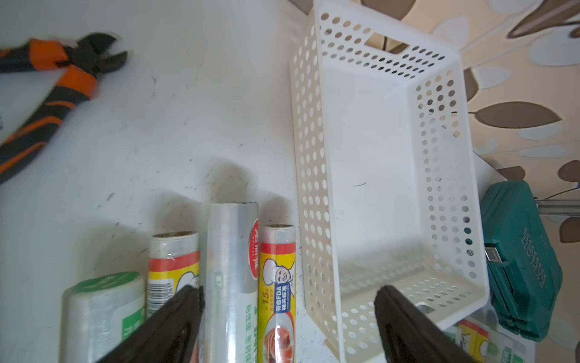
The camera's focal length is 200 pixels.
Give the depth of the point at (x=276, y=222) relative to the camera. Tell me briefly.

About 246 millimetres.

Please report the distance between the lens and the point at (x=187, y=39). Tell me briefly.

Depth: 219 millimetres.

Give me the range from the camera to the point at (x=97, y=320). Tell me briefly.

Roughly 142 millimetres from the viewpoint.

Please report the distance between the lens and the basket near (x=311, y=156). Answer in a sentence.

It's 219 millimetres away.

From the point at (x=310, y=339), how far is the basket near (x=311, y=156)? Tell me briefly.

approx 215 millimetres

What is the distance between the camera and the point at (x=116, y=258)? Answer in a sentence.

Its depth is about 180 millimetres.

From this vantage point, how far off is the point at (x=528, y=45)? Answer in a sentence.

The camera is 272 millimetres from the point at (x=528, y=45).

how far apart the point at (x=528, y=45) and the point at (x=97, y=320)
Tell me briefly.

approx 543 millimetres

